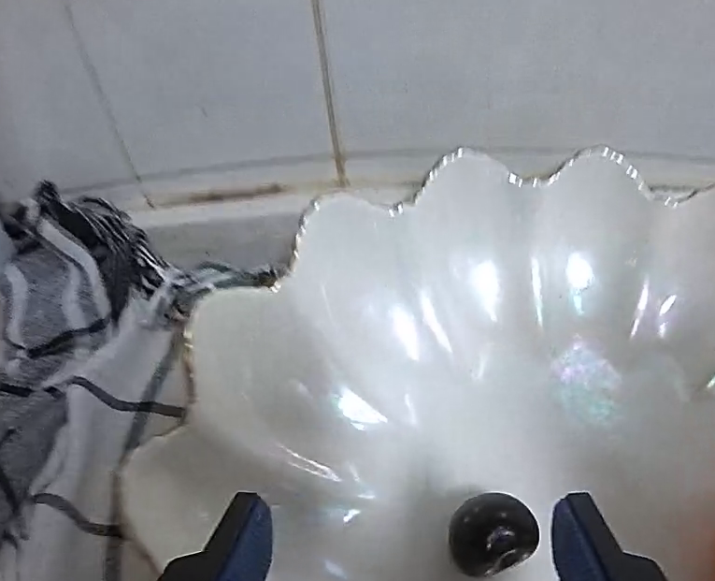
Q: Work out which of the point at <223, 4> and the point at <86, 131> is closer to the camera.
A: point at <223, 4>
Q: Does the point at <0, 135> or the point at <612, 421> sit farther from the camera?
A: point at <0, 135>
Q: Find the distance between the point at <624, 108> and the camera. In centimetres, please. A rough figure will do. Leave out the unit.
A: 23
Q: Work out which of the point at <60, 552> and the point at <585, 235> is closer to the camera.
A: point at <60, 552>
